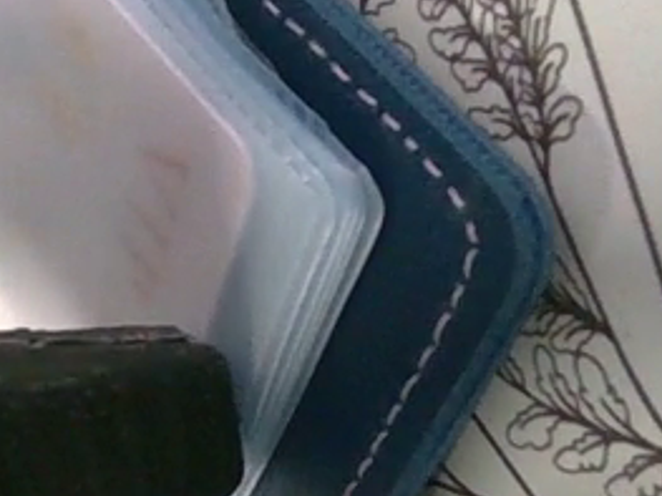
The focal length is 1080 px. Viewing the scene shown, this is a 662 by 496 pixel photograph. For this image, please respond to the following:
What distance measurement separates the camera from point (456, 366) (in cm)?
7.6

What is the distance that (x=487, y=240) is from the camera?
0.073 metres

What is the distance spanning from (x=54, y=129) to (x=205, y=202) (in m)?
0.023

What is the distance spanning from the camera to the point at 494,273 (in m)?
0.073

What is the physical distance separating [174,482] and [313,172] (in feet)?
0.088

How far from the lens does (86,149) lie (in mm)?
98

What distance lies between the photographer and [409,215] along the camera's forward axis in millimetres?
77

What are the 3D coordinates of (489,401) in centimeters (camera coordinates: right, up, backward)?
(1.1, -1.1, -7.9)

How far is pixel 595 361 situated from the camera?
7.0 cm

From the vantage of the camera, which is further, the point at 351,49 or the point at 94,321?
the point at 94,321

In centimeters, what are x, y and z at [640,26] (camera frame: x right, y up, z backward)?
(1.7, 1.2, -6.2)

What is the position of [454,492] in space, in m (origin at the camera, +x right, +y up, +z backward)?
(0.009, -0.019, -0.084)

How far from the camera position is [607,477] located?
0.234ft

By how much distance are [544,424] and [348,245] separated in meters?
0.018

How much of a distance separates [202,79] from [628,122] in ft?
0.113

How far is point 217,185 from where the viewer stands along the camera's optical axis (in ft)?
0.279

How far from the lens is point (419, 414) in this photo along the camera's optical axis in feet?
0.262

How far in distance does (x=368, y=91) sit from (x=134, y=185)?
0.026 m

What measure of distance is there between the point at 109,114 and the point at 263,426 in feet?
0.099
